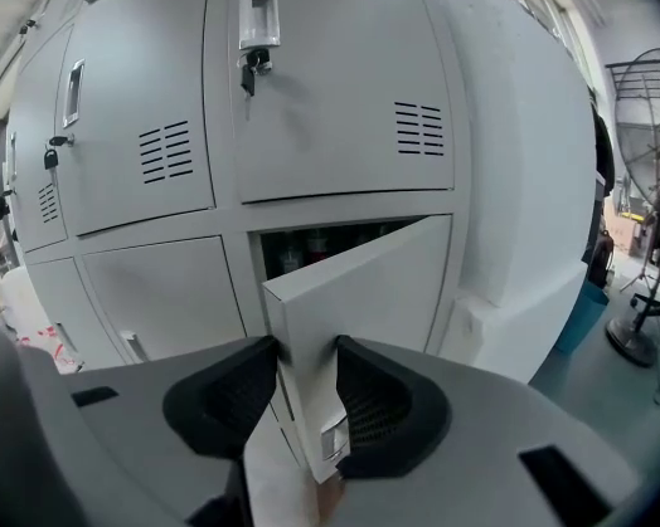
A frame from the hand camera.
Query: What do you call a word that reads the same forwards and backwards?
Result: A word that reads the same forwards and backwards is called a palindrome.
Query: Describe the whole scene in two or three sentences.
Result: A gripper with two black fingertips is in front of a bank of pale grey metal lockers. One of the lower doors is ajar, with a dark interior behind it. To the right are a white wall and a room with a grey floor and various items.
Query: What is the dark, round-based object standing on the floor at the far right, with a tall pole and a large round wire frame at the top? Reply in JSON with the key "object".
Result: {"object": "standing fan"}
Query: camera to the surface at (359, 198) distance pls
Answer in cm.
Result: Looking through the camera, the surface at (359, 198) is about 20.0 centimeters away.
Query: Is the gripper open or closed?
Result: The gripper is open, with a gap between its two black fingertips.
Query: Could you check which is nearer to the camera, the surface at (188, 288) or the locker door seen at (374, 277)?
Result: Looking at the surface at (188, 288) and the locker door seen at (374, 277), what sits nearer the lens is the locker door seen at (374, 277).
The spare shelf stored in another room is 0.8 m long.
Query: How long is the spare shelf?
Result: The spare shelf is 0.8 m long.
